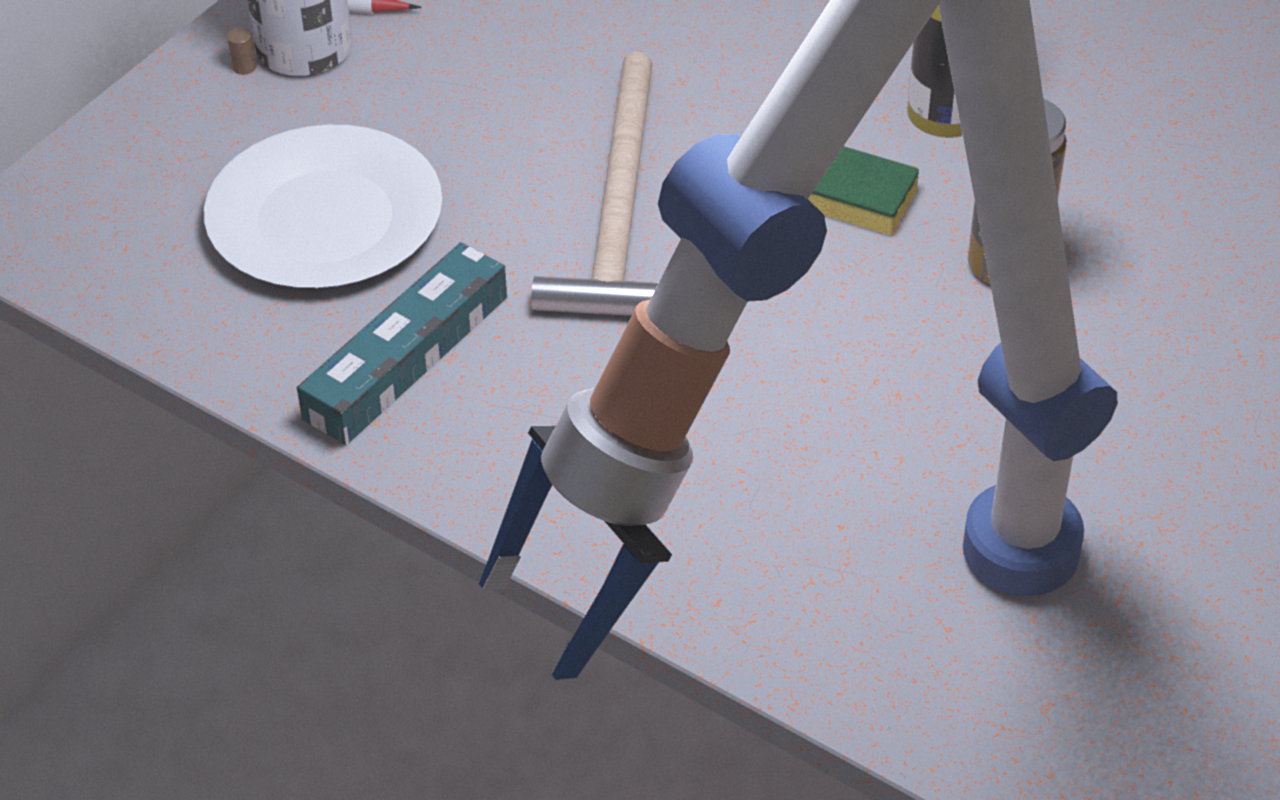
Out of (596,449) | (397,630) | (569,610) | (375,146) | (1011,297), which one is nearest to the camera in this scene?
(596,449)

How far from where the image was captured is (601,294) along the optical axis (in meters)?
1.851

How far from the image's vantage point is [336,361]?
5.872 ft

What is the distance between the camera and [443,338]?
1829mm

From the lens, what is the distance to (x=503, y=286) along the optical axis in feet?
6.133

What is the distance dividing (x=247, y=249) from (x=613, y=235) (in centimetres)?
28.5

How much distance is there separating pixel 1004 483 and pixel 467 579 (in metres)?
1.214

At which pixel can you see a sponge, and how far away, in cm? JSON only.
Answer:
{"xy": [866, 190], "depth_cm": 192.3}

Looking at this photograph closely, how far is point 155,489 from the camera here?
2.703m

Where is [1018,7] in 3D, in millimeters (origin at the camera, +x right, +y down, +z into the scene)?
(195, -203, 1264)

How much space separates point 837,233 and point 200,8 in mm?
799

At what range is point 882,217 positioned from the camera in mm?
1913

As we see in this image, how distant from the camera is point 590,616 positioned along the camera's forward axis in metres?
1.358

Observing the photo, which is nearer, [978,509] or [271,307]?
[978,509]

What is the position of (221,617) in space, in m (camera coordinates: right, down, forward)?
(-0.466, 0.242, 2.727)

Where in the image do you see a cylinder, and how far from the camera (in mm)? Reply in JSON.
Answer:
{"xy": [241, 50], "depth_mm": 2045}

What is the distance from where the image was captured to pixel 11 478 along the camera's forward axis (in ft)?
8.103

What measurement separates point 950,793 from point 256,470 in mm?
1455

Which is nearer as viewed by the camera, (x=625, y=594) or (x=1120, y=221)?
(x=625, y=594)
